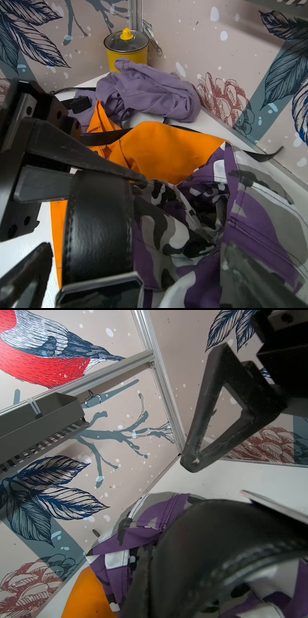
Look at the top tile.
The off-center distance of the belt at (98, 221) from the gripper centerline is 2.1 cm to the left.
